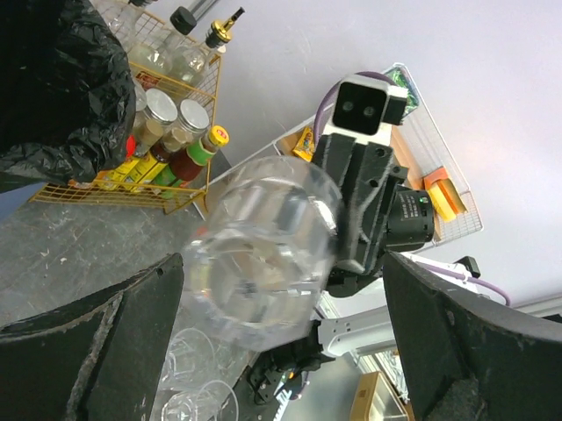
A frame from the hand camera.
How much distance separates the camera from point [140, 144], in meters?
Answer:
0.478 meters.
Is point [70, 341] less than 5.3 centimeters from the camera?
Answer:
No.
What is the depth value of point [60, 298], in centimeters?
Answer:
46.9 centimeters.
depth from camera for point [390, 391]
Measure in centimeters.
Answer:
99.2 centimeters.
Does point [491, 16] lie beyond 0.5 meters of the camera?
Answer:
Yes.
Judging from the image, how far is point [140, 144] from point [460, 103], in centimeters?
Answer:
62.7 centimeters.
